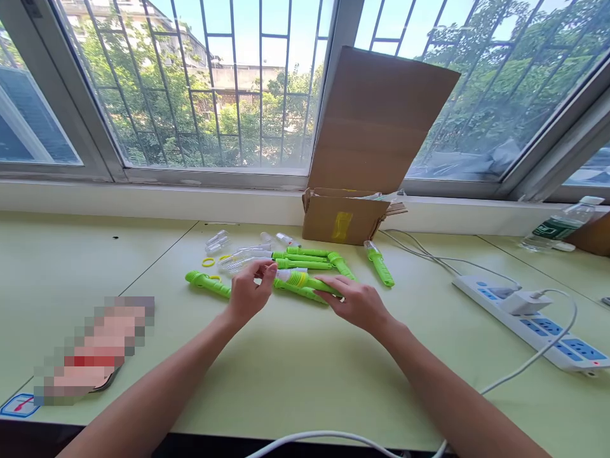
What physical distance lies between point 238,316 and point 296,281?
0.111m

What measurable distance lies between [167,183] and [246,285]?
61.4 centimetres

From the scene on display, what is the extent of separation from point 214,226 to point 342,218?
1.384 feet

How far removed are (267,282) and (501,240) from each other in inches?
34.84

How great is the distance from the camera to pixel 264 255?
1.642 ft

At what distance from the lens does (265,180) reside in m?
0.673

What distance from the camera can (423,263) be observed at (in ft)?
1.938

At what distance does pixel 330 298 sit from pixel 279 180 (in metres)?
0.515

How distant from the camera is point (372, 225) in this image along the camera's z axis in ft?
1.938

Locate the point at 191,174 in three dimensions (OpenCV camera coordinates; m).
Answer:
(-0.393, -0.248, 0.637)

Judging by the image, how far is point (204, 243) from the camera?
543mm

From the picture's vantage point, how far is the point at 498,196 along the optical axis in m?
0.822

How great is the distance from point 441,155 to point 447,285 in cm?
80.5

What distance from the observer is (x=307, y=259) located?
0.512 metres

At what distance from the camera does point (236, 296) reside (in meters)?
0.292

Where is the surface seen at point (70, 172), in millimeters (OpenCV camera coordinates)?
(-820, -262, 590)

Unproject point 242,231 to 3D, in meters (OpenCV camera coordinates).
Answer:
(-0.197, 0.010, 0.602)

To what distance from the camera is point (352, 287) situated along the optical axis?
1.070 ft
